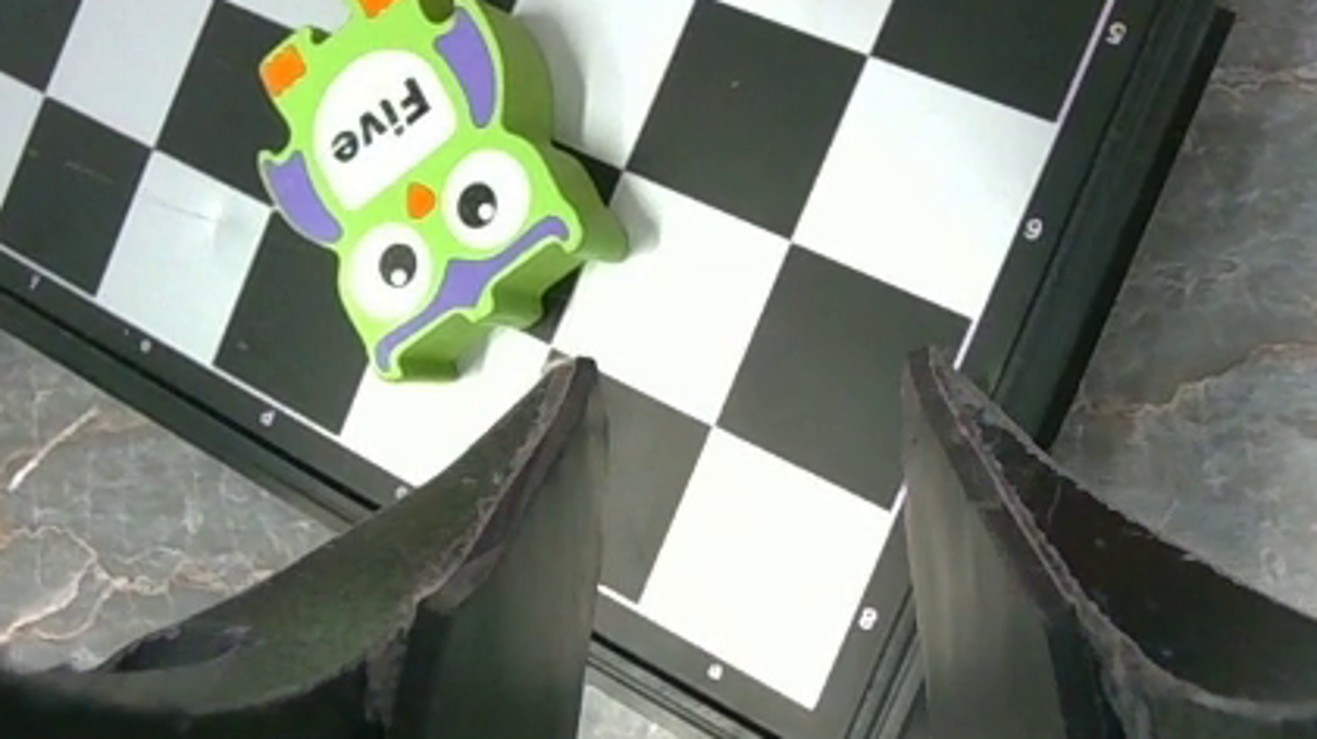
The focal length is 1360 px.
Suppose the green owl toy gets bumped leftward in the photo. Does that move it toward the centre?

No

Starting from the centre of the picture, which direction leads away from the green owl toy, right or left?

Right

